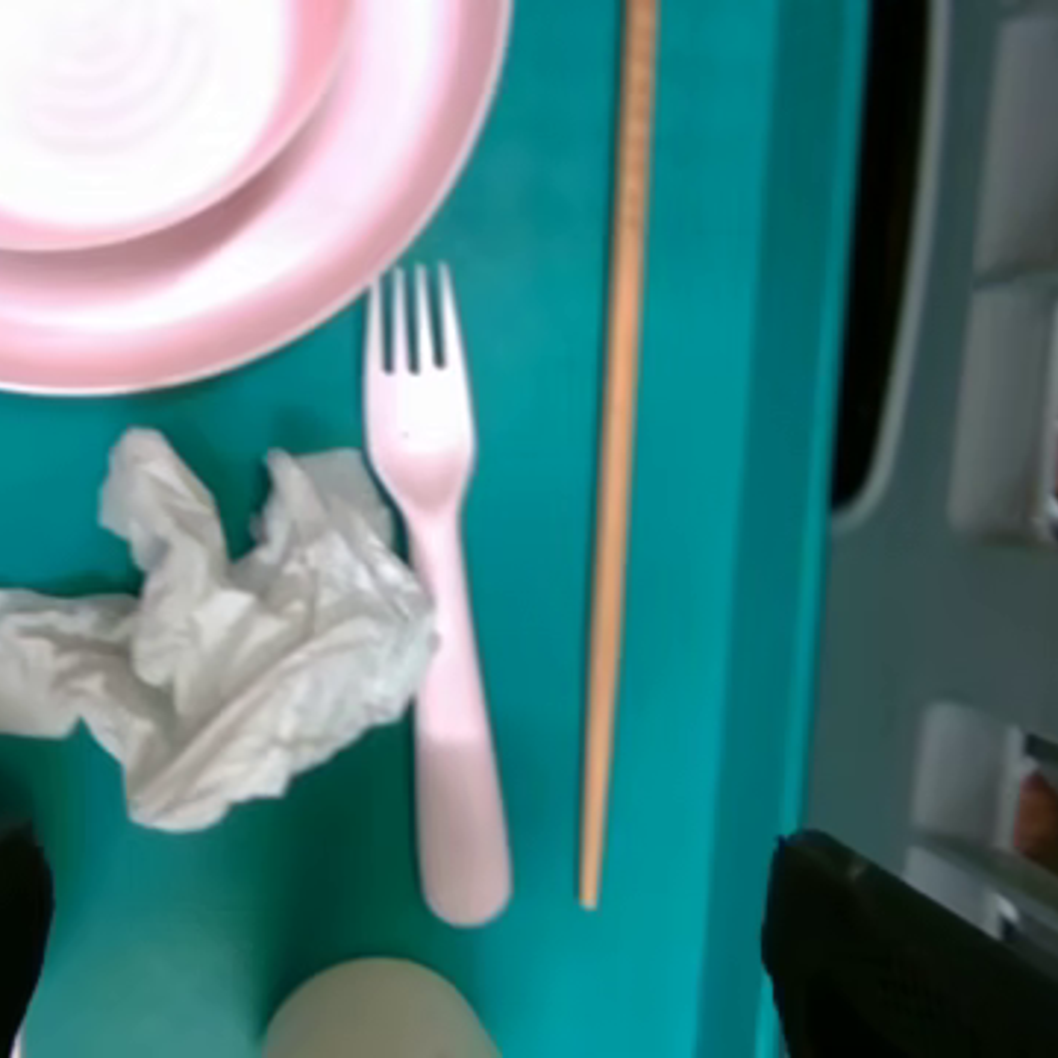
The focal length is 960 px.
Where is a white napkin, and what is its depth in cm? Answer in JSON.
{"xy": [227, 677], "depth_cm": 19.0}
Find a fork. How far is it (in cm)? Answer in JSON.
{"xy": [418, 407], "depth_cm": 22.3}
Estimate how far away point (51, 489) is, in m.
0.221
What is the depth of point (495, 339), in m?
0.230
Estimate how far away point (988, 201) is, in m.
0.189
